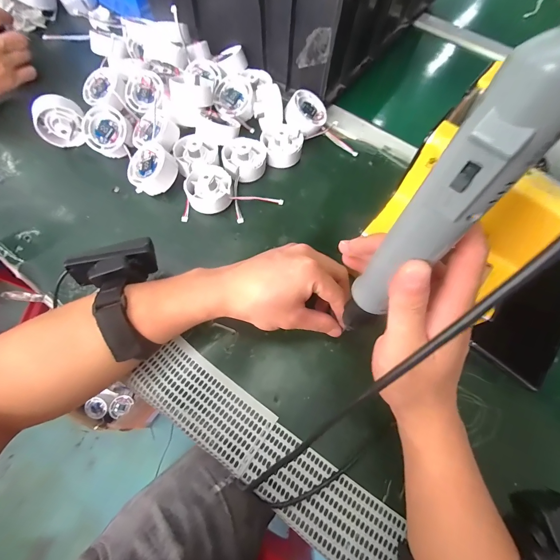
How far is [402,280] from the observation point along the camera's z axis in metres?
0.167

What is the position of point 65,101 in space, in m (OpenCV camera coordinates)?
(-0.261, -0.218, 0.360)

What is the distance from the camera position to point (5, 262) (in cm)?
31.7

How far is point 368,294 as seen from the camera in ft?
0.695

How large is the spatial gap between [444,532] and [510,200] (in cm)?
22.6

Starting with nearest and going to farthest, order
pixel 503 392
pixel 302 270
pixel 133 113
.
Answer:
pixel 302 270 → pixel 503 392 → pixel 133 113

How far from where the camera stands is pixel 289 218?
1.164 feet

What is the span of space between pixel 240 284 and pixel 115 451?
988 mm

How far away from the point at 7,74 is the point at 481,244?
1.980 feet

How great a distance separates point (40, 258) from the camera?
0.323 metres

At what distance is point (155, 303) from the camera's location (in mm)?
241

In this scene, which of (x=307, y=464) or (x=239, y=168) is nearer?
(x=307, y=464)

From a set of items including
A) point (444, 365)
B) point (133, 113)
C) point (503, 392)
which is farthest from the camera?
point (133, 113)

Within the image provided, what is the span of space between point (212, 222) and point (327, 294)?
0.180m

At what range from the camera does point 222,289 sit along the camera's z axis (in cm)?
24.8

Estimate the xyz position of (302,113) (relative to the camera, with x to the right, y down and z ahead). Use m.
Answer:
(0.029, -0.217, 0.384)

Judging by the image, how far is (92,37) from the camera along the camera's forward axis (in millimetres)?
432

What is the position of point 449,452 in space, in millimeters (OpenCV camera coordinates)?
(108, 110, 188)

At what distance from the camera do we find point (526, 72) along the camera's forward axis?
9.8 centimetres

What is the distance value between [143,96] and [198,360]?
365 millimetres

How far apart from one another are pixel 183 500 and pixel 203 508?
29mm

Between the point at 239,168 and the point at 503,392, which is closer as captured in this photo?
the point at 503,392

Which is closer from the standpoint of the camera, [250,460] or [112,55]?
[250,460]
